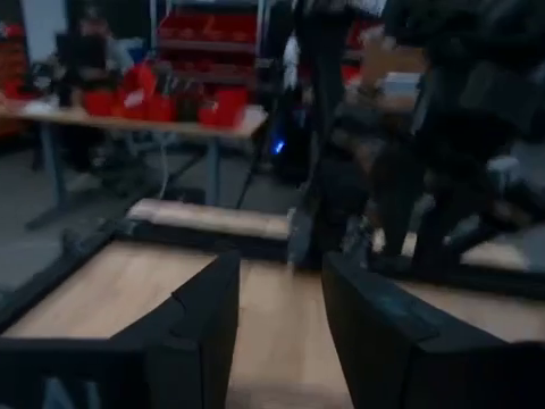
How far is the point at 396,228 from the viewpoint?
27.2 centimetres

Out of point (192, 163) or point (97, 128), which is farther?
point (192, 163)

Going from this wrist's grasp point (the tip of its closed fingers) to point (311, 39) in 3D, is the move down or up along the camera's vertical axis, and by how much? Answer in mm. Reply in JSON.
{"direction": "up", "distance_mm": 262}

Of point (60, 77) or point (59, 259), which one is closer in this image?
point (59, 259)

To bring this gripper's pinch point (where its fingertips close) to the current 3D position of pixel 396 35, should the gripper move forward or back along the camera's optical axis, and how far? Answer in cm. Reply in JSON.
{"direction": "forward", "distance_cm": 24.7}

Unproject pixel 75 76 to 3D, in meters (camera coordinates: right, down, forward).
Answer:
(-1.267, -0.821, 2.289)

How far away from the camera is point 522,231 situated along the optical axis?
30.2cm

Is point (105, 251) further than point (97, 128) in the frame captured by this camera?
No

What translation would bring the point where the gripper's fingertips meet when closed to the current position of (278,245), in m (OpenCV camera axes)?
(0.005, 0.052, 0.528)

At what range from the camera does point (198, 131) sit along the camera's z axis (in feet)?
6.410

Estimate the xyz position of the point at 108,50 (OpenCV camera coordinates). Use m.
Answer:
(-1.139, -1.067, 2.485)

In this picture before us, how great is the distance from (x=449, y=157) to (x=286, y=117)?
3.006 meters

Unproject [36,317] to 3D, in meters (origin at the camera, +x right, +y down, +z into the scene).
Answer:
(-0.291, 0.139, 0.434)

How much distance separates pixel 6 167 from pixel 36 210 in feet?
4.127

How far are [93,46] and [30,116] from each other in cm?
66.6

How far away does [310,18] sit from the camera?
1.754 feet

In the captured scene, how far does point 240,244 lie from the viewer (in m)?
0.626

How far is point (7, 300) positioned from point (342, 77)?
1.775ft

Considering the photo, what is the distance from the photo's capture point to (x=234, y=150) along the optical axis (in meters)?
4.036

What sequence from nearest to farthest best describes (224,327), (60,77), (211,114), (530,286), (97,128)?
(224,327), (530,286), (211,114), (60,77), (97,128)

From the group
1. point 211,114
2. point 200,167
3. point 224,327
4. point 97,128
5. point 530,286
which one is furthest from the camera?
point 200,167

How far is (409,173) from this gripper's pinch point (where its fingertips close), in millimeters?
196

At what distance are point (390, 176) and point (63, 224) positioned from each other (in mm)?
2707

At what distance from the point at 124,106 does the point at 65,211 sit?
1148 millimetres

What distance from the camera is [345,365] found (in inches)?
3.49

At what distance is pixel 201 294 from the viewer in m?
0.075

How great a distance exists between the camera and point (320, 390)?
1.233 ft
